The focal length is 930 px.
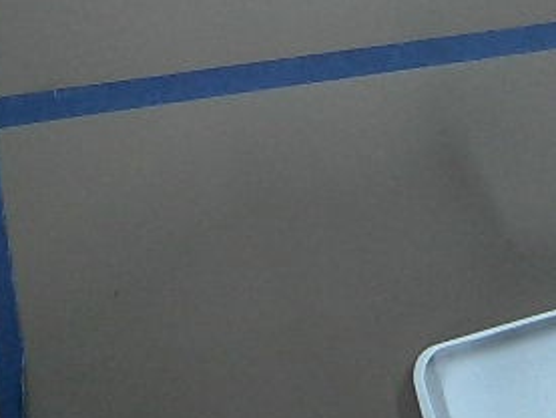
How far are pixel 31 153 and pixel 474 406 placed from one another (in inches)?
6.33

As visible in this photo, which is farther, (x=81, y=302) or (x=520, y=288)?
(x=520, y=288)

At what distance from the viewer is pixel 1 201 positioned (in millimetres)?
283

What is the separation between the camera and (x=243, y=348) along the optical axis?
294 millimetres

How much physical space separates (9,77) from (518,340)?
0.606ft

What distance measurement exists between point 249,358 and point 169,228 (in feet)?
0.154

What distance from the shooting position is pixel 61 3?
0.971 ft

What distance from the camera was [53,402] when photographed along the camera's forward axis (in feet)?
0.913

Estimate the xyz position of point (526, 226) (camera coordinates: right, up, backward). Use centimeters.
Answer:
(8.3, -0.5, -32.2)

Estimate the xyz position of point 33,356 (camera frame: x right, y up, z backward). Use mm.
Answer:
(-72, -43, -279)

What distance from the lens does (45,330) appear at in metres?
0.281

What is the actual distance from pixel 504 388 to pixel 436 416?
2.5cm

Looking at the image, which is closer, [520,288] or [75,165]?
[75,165]

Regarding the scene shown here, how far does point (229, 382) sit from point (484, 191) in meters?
0.107

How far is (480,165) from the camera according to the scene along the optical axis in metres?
0.321

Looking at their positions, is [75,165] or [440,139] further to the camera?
[440,139]

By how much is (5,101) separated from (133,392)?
0.098 metres

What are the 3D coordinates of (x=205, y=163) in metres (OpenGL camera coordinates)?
(-0.023, 0.014, -0.299)

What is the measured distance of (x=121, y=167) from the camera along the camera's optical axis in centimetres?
29.3

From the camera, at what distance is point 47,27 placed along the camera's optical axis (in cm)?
29.4

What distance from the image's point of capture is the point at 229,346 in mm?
293
